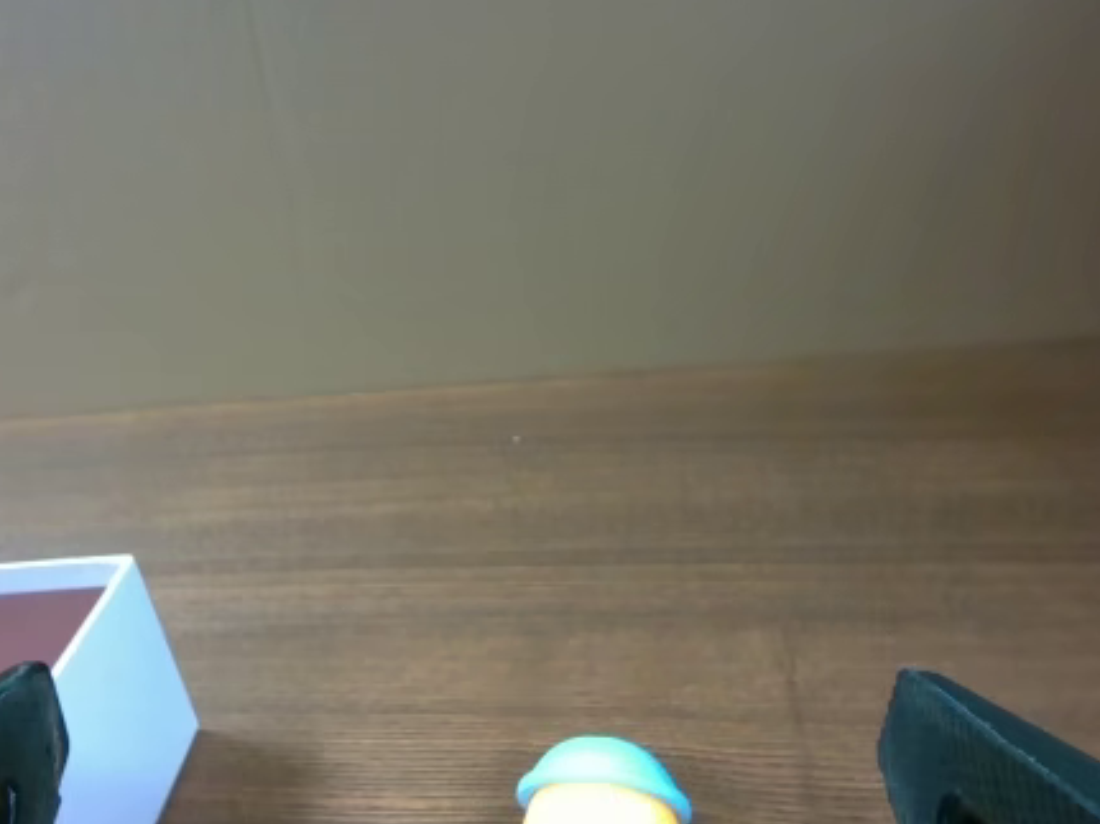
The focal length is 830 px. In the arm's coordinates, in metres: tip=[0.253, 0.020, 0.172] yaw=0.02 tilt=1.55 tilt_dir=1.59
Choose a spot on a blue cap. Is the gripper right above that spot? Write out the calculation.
Blue cap: at (585, 761)
Spot straight below the gripper: below the picture
Offset right in the picture: about 0.015 m
Offset up in the picture: about 0.115 m
Picture right, in the arm's axes = (cos(yaw), sin(yaw)) = (cos(0.02), sin(0.02)) = (1.000, 0.020)
Picture up, in the arm's axes = (-sin(yaw), cos(yaw)) = (-0.020, 1.000)
Move = offset right * picture right + offset up * picture up = 0.015 * (1.000, 0.020) + 0.115 * (-0.020, 1.000) = (0.013, 0.115) m
New position = tip + move = (0.253, 0.020) + (0.013, 0.115) = (0.266, 0.135) m
Distance to move = sqrt(0.013^2 + 0.115^2) = 0.116 m
Lined up (within 0.02 m)? 0.116 >= 0.02, so no
